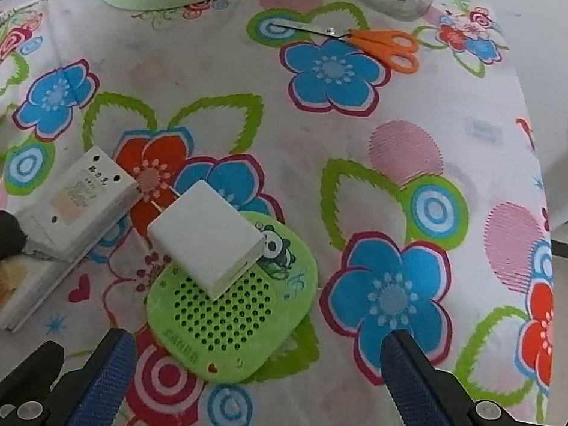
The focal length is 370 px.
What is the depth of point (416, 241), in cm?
20.9
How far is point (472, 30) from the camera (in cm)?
28.8
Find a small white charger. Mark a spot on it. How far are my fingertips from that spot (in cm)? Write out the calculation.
Where the fingertips would meet: pixel (260, 338), depth ≈ 12.9 cm
Small white charger: pixel (202, 233), depth ≈ 17.7 cm
Ahead = object depth − fingertip depth = 17.7 − 12.9 = 4.8 cm
Right of the fingertips ≈ -2.8 cm
Down from the fingertips ≈ -3.8 cm
Total distance = √(ahead² + right² + down²) = √(4.8² + (-2.8)² + (-3.8)²) = 6.7 cm
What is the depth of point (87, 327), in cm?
19.3
